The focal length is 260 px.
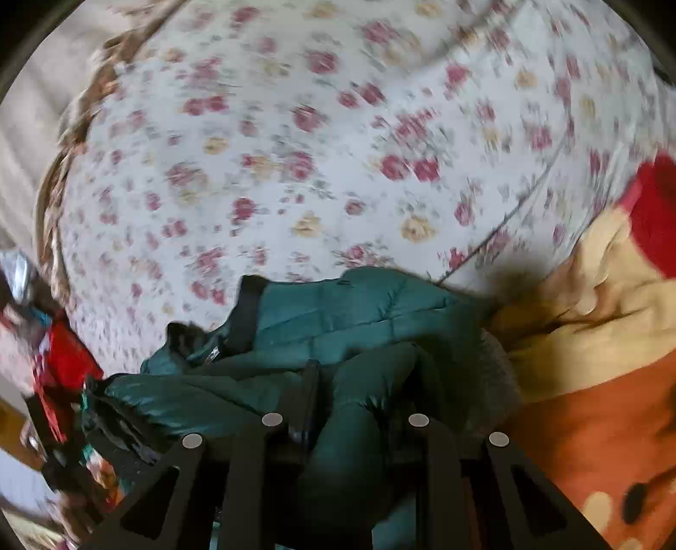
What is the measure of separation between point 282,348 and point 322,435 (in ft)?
0.401

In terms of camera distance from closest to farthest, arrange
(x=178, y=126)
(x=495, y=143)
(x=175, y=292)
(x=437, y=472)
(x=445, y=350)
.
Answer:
(x=437, y=472)
(x=445, y=350)
(x=495, y=143)
(x=178, y=126)
(x=175, y=292)

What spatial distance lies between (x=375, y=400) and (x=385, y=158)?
19.3 centimetres

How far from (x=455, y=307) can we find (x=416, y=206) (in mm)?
93

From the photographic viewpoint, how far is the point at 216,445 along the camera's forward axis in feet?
0.209

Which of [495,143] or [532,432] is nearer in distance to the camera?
[532,432]

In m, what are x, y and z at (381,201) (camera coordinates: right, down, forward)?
(0.036, -0.062, 0.215)

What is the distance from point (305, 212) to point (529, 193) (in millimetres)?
198

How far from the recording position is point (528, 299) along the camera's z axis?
189 mm

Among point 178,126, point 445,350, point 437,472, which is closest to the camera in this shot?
point 437,472

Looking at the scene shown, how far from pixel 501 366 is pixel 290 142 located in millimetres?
260

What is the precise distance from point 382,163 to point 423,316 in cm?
13.6

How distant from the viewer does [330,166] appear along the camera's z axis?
229 mm

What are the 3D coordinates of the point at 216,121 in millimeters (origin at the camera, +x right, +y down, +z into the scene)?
(-126, -163, 222)

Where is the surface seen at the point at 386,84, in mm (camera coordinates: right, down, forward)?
(43, -180, 197)

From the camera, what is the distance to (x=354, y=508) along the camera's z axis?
0.058 metres

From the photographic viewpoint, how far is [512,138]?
161mm

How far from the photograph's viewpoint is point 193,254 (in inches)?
11.14

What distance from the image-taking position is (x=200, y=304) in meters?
0.300

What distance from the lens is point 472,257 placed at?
0.197 metres

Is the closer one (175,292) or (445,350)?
(445,350)

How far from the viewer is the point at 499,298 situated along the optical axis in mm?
202

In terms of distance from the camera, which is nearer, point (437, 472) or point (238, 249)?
point (437, 472)
